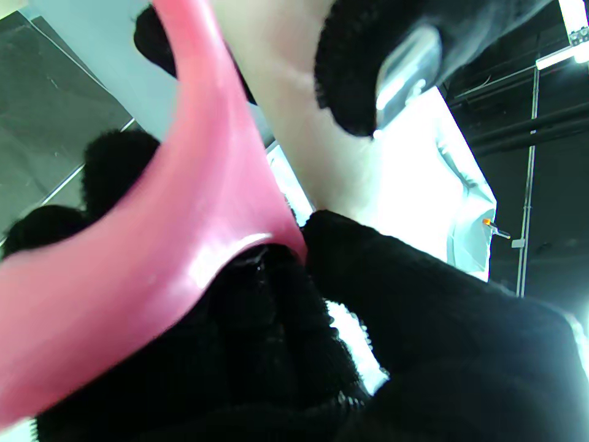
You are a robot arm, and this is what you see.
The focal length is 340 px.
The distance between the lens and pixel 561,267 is 2.30 m.
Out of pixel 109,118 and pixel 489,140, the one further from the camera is pixel 489,140.
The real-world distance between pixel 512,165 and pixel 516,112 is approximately 0.65 m.
